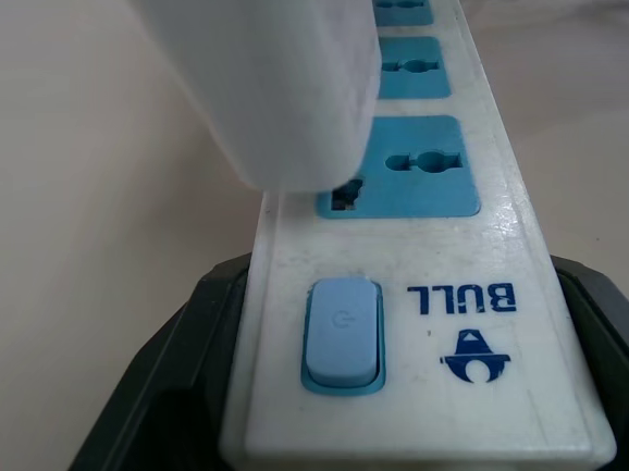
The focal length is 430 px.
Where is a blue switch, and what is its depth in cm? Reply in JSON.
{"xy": [341, 334], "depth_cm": 6.5}
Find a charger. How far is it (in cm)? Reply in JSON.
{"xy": [272, 70], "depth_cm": 5.6}
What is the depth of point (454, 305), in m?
0.070
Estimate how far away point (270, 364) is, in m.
0.065
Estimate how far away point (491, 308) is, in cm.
6.9
